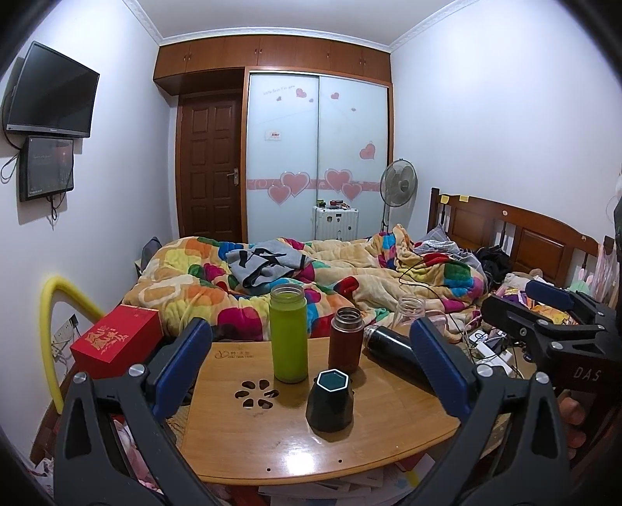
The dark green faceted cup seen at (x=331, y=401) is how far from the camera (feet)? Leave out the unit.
0.9

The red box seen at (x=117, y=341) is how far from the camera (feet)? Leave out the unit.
1.3

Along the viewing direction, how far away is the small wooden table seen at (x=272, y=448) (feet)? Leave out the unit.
0.8

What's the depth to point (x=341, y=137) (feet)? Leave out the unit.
7.4

